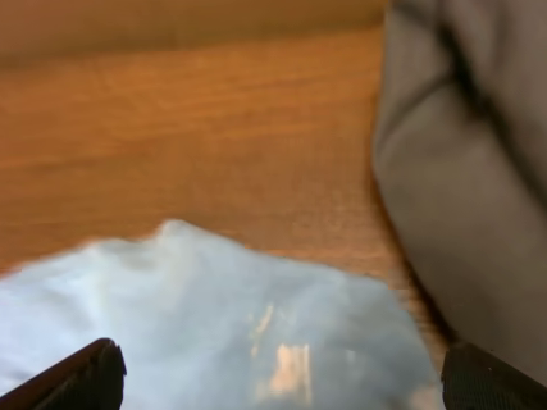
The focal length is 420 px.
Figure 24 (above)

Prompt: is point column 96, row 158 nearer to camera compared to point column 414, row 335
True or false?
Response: False

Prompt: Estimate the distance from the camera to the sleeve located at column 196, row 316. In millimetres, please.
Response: 185 mm

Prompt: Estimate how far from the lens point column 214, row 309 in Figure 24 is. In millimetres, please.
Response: 185 mm

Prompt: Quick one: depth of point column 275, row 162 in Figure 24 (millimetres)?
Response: 214 mm

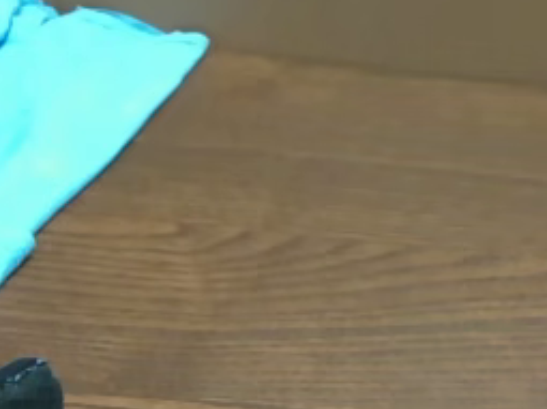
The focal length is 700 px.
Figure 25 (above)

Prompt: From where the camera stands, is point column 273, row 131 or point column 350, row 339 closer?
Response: Point column 350, row 339

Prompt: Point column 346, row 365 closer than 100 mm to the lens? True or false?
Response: False

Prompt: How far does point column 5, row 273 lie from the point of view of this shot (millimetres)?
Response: 368 mm

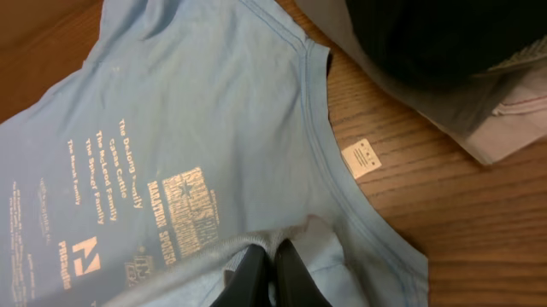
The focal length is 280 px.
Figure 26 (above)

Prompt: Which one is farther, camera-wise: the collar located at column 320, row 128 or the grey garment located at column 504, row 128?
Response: The collar

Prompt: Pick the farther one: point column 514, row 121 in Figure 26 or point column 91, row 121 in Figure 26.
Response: Point column 91, row 121 in Figure 26

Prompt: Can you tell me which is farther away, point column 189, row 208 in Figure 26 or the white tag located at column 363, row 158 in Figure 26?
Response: Point column 189, row 208 in Figure 26

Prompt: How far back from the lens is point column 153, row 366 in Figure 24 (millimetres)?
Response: 179 mm

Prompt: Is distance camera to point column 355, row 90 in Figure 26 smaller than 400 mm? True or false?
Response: True

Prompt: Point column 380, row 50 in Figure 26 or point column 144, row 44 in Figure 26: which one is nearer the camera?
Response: Point column 380, row 50 in Figure 26

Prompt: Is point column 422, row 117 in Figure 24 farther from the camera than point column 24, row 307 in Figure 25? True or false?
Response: False

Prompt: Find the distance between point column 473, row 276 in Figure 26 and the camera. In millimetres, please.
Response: 186 mm

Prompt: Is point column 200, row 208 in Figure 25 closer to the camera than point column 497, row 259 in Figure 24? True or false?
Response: False

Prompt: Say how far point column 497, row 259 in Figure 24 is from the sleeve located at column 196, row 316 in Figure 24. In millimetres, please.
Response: 123 mm

